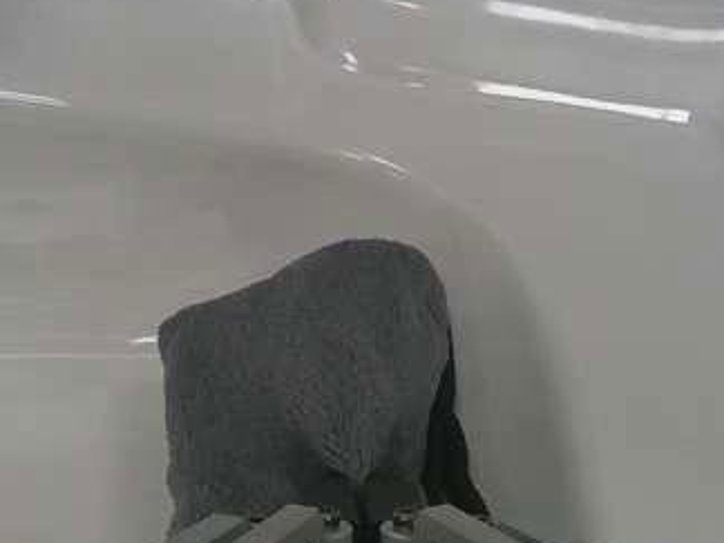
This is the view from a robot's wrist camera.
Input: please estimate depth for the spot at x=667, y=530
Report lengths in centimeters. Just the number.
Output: 21.8
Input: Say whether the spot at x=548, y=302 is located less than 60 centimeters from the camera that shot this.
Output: yes
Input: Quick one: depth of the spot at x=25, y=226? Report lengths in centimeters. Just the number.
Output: 32.0
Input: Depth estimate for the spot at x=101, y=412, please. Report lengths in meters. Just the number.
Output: 0.335
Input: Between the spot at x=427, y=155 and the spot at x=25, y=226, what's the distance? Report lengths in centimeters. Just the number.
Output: 15.1
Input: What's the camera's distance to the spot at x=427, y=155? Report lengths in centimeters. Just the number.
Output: 30.9
